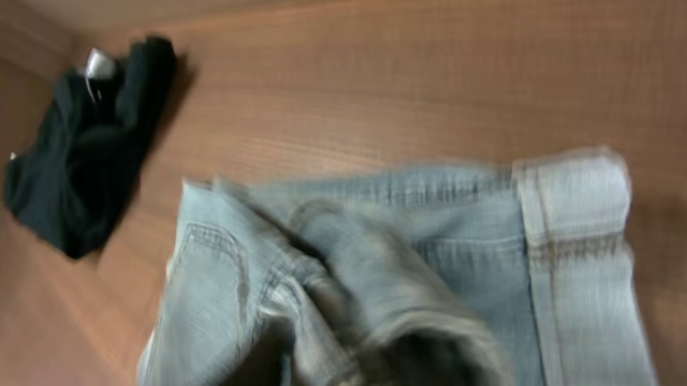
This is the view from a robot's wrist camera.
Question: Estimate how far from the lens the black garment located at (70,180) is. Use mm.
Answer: 348 millimeters

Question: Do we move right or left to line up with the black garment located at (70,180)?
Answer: left

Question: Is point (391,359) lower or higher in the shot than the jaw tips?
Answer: lower

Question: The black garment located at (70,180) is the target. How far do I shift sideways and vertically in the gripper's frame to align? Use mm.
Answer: left 274 millimeters, down 63 millimeters

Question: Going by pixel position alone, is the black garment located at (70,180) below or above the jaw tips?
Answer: above

